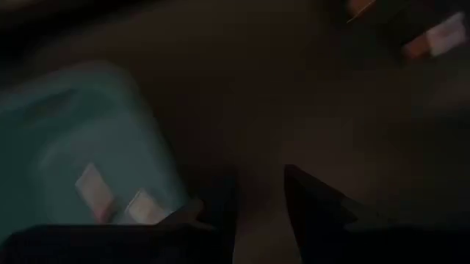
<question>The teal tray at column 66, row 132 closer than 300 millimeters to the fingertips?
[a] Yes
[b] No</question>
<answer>a</answer>
